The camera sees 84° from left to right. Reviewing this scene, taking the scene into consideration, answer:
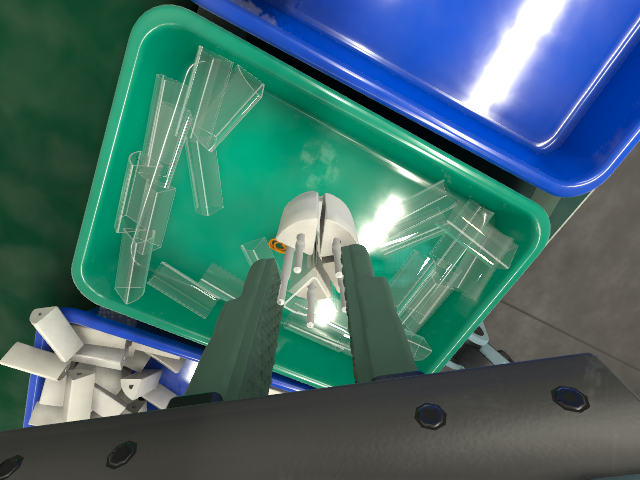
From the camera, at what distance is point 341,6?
0.222m

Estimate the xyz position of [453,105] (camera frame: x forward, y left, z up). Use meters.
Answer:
(0.244, -0.092, 0.093)

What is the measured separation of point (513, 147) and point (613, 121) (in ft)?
0.196

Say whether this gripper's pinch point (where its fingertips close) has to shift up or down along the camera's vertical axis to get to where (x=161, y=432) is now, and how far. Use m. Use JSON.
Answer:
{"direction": "down", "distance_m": 0.019}

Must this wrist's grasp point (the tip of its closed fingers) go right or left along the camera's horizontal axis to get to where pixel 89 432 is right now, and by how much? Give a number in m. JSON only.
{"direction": "left", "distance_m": 0.038}

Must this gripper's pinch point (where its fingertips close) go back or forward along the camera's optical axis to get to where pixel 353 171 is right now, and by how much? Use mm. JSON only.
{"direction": "forward", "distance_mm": 112}

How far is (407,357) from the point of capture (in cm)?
8.3

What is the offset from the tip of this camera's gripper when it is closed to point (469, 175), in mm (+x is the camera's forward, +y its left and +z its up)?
(74, -99, 55)

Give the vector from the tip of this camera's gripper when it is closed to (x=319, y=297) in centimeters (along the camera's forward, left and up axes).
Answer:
(1.9, -0.3, -1.4)

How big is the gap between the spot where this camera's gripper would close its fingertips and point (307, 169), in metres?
0.130

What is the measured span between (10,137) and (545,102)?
38.9 centimetres

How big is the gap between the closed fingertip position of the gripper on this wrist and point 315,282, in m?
0.017

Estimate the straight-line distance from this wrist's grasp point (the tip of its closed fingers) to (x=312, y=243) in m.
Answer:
0.014

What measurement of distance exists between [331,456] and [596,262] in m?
1.408

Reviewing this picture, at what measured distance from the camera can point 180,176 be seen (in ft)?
0.874

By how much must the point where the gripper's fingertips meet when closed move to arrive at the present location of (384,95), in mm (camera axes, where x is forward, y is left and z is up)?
(55, -41, 98)

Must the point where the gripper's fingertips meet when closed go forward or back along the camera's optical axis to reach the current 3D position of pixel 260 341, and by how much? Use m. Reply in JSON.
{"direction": "back", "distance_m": 0.044}

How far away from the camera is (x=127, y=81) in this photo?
204 mm

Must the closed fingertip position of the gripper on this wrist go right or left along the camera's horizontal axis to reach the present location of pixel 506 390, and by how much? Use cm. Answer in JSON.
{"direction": "right", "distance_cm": 3.3}

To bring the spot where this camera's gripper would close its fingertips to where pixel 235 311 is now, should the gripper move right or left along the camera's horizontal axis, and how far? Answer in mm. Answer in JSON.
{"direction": "left", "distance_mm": 24}
